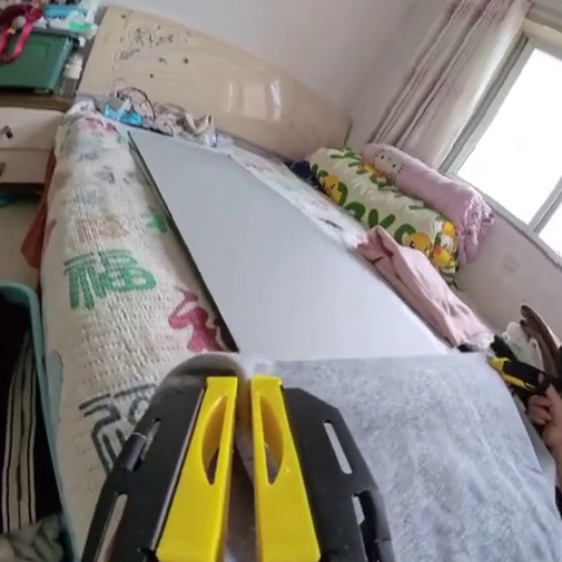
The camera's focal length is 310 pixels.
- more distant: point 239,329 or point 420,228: point 420,228
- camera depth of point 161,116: 227 cm
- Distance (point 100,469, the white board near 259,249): 65 cm
